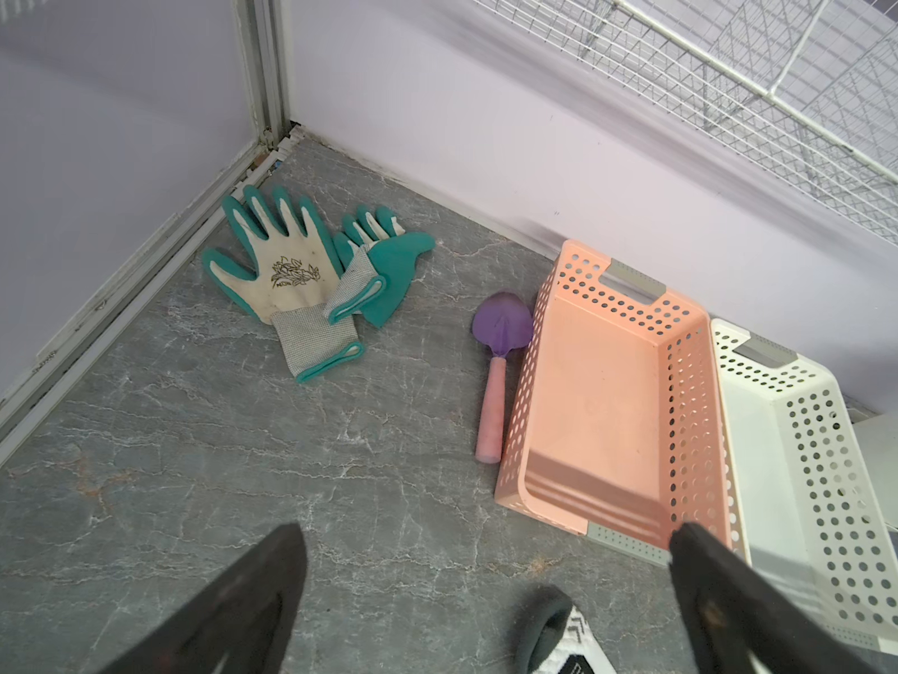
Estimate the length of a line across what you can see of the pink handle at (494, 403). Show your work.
True size ~ 10.3 cm
Edge pixels: (487, 462), (500, 357)
Size in the image = sqrt((500 - 487)**2 + (462 - 357)**2) = 106 px
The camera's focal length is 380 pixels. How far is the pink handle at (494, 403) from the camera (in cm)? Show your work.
Depth = focal length * true size / size in the image = 380 * 10.3 / 106 = 36.9 cm
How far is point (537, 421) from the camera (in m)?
0.424
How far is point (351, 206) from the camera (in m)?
0.477
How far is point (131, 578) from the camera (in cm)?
26.8
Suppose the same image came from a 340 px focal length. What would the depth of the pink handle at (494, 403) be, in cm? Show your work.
Depth = focal length * true size / size in the image = 340 * 10.3 / 106 = 33.0 cm
